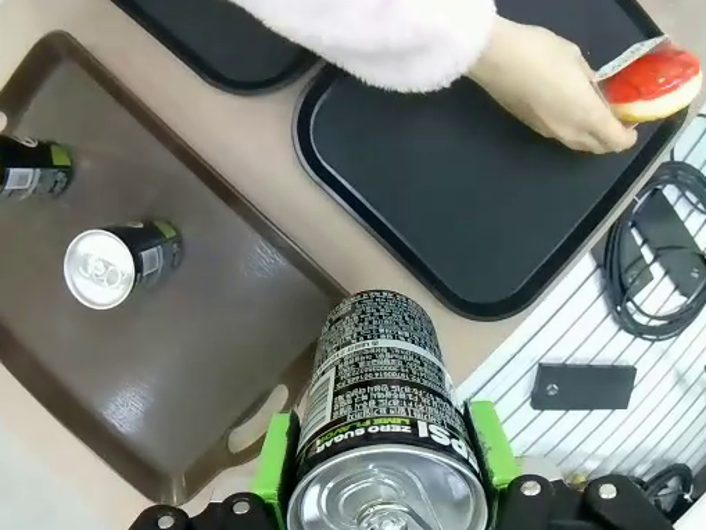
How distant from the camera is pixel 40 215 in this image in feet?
1.33

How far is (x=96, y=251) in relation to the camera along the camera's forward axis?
297 mm

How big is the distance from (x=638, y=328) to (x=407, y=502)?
1.992 feet

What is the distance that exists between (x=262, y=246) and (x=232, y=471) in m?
0.22

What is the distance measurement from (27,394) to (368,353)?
45.5cm

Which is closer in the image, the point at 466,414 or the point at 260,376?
the point at 466,414

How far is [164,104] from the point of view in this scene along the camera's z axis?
1.305 ft

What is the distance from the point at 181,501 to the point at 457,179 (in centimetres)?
39.9

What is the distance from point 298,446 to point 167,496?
40.2 centimetres

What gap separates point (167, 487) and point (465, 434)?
0.43m

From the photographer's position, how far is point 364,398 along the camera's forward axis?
12.8 centimetres

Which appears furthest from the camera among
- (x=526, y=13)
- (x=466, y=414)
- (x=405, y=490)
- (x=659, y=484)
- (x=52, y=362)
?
(x=659, y=484)

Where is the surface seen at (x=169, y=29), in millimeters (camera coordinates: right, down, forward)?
(-158, -206, 386)

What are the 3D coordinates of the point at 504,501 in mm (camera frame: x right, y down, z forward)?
(33, 51, 97)

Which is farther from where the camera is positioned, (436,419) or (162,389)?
(162,389)

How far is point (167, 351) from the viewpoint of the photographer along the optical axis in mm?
430

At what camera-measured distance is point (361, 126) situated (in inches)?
16.00

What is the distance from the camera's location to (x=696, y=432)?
0.64 metres

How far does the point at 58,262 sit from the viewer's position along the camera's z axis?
1.355ft

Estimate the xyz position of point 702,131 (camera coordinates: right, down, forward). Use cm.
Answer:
(49.0, -19.2, 57.0)

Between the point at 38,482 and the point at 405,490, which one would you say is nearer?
the point at 405,490

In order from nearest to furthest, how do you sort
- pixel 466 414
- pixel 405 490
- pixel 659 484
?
pixel 405 490
pixel 466 414
pixel 659 484

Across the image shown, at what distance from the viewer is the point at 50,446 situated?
0.45 m
